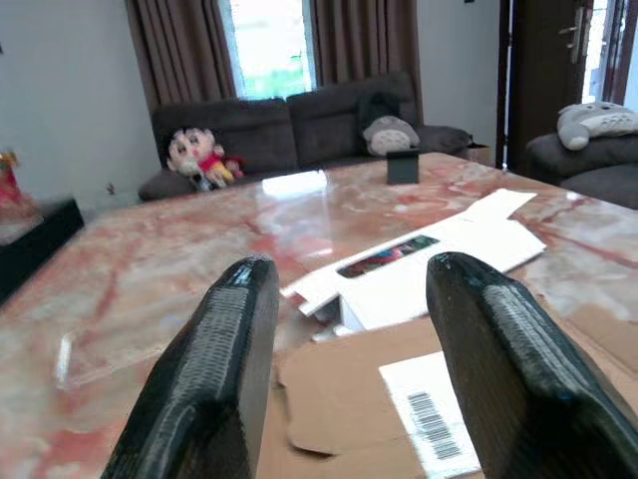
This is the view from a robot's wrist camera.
Comparing the spot at (169,300) with the spot at (226,291), the nearer to the camera is the spot at (226,291).
In this image, the spot at (274,248) is behind the spot at (589,345) by roughly 11.4 inches.
Measured from the camera, the spot at (159,287) is 21.5 inches away.
